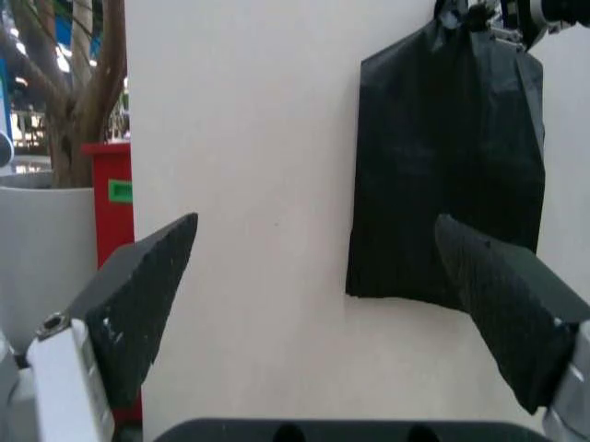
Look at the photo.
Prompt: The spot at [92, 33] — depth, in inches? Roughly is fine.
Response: Somewhere near 33 inches.

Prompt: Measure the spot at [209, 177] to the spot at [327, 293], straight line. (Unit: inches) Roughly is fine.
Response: I get 11 inches.

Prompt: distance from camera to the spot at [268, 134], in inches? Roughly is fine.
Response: It's about 21 inches away.

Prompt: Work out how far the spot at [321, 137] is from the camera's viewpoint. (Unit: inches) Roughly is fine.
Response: It's 21 inches away.

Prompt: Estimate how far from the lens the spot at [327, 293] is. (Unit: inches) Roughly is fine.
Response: It's 23 inches away.

